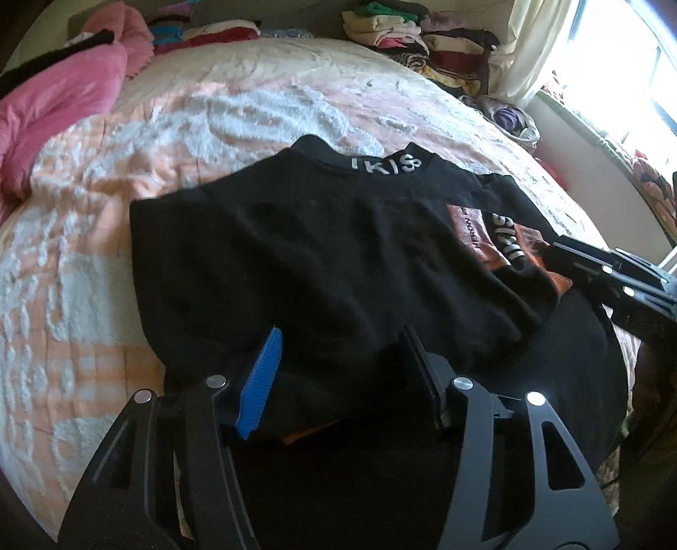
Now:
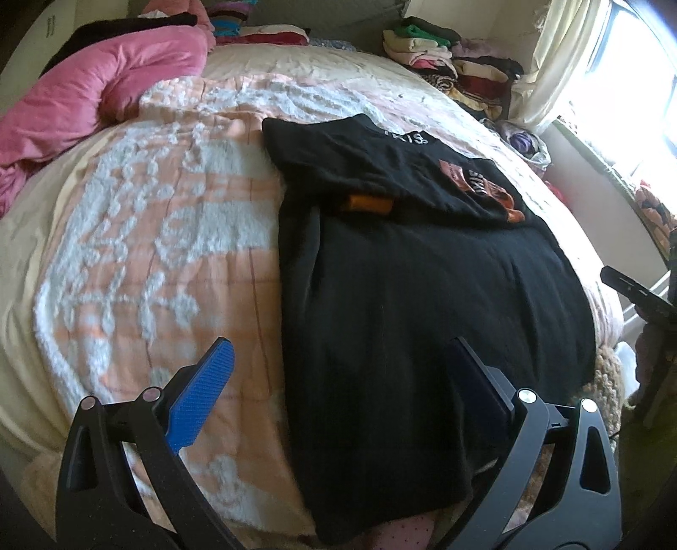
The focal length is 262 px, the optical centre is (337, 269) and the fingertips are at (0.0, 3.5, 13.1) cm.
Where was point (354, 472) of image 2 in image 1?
out of view
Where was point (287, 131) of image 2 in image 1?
[162, 224]
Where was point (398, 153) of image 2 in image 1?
[378, 217]
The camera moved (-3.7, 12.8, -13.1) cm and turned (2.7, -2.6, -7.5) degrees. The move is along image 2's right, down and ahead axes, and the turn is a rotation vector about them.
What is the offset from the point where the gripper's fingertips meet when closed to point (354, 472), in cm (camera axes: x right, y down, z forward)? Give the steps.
In image 1: out of view, so can't triangulate
Estimated depth ≈ 11.4 cm
Right of the camera ≈ 0.9 cm
Down from the camera ≈ 11.4 cm
From the fingertips = (right, down, depth) - fingertips = (0.9, 11.4, 11.4) - (0.0, 3.5, 13.1) = (0.9, 7.9, -1.7) cm
Between the fingers? no
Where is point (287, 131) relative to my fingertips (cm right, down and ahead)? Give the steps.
In image 1: (162, 224)
Lens distortion: too large to triangulate
Estimated depth ≈ 26.6 cm
Right of the camera ≈ -5.8 cm
Down from the camera ≈ -15.9 cm
From the fingertips = (right, down, depth) - fingertips = (-5.8, -15.9, 26.6) - (0.0, 3.5, 13.1) = (-5.8, -19.4, 13.5) cm
Between the fingers? no
